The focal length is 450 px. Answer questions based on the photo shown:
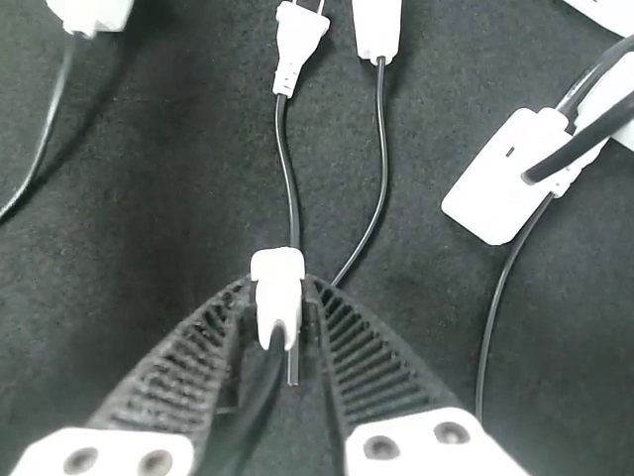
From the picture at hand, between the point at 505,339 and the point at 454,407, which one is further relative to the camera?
the point at 505,339

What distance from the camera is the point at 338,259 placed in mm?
192

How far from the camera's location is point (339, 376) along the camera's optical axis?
93 millimetres

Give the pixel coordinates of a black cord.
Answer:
(288, 178)

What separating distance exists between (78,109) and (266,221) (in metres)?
0.110

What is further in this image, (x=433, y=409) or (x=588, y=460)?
(x=588, y=460)

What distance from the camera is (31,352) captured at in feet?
0.640

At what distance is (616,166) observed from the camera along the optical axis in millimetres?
190

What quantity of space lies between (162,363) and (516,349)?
142mm

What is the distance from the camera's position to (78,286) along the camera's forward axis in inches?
7.86

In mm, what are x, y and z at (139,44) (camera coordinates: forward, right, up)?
(224, -85, 93)

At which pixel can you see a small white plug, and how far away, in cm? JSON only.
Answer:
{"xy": [278, 283], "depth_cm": 12.8}

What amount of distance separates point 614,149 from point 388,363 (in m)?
0.162

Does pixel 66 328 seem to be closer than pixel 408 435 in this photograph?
No

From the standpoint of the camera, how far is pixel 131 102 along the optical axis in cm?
21.8

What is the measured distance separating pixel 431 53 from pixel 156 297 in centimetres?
16.6

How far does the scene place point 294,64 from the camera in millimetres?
207

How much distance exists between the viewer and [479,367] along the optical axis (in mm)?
177

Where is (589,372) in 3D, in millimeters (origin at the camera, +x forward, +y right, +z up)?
(174, 108, -54)
